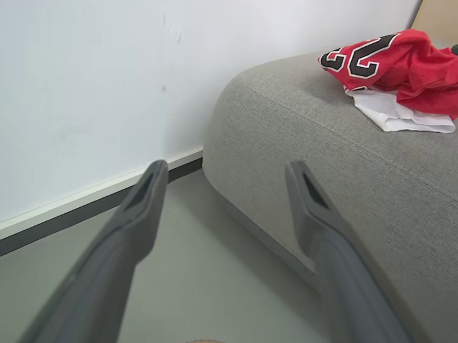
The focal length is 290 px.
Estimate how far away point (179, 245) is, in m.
0.585
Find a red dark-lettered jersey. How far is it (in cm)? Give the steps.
Pixel: (393, 62)
Edge pixels: (396, 90), (415, 30)
Apparent size = sqrt((415 - 396)^2 + (90 - 30)^2) = 63 px
Actual size: about 7.9 cm
Depth = focal length * actual size / apparent size = 290 * 7.9 / 63 = 36.4 cm
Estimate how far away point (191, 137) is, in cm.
69.6
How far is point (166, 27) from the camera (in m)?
0.511
